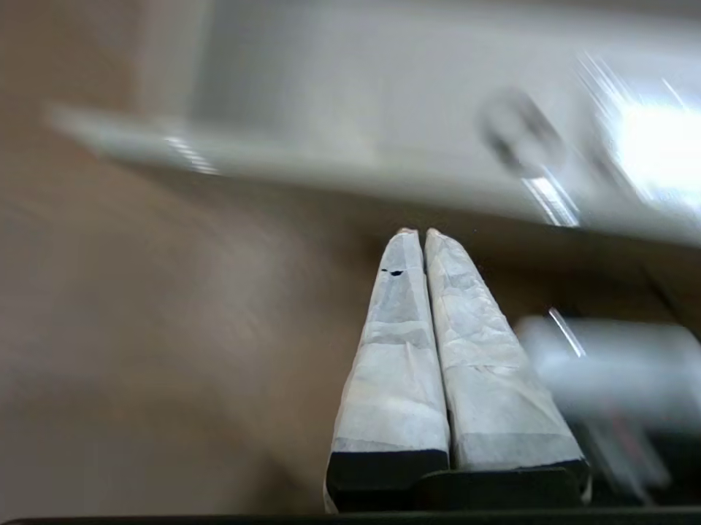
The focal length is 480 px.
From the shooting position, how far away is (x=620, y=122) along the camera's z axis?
525 millimetres

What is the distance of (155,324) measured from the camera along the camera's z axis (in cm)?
96.2

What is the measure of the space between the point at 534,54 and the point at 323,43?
250 millimetres

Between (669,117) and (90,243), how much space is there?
1025 mm

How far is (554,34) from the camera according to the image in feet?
1.784

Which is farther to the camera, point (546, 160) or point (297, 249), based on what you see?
point (297, 249)

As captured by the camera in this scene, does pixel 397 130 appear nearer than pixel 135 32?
Yes

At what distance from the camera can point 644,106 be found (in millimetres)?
524

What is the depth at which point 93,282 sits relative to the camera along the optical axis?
98.8cm

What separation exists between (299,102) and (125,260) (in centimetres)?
60.7

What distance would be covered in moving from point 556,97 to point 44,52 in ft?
3.521

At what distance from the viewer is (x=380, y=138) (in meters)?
0.550

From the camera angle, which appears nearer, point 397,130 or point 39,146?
point 397,130

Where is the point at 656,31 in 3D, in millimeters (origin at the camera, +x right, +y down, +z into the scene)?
(360, -272, 532)

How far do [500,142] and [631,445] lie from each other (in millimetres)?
453

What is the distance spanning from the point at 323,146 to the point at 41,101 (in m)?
0.826

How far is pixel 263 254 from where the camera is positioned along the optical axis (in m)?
0.958

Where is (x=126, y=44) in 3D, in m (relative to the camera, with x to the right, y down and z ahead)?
(-0.477, -0.467, 1.043)

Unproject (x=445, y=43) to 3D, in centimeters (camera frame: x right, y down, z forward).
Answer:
(11.2, -25.9, 55.5)

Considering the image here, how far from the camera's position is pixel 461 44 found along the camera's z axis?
55.3 centimetres

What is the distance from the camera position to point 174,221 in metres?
0.985
